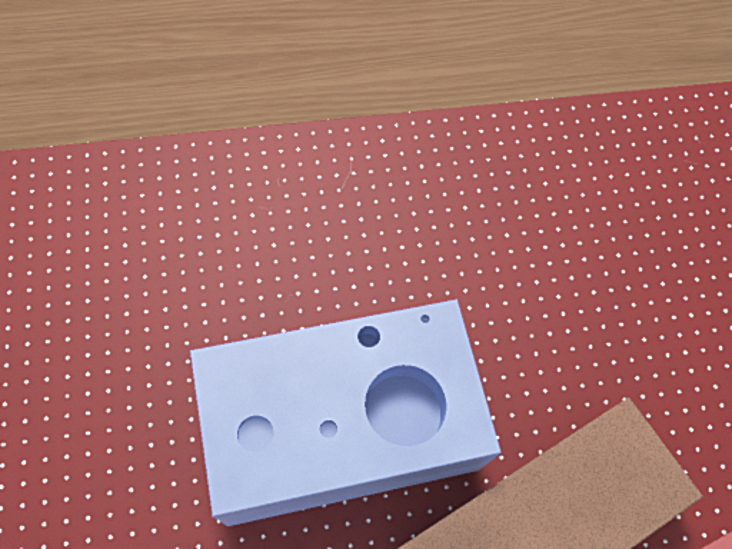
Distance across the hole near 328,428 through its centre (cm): 1 centimeter
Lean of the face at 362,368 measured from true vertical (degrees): 90°
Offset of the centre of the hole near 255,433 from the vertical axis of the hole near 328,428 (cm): 4 centimeters
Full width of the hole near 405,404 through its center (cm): 5 centimeters
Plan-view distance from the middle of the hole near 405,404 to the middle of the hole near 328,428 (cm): 5 centimeters
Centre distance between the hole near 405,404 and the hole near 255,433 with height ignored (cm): 9 centimeters
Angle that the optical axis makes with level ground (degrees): 67°
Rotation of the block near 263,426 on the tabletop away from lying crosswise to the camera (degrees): 12°
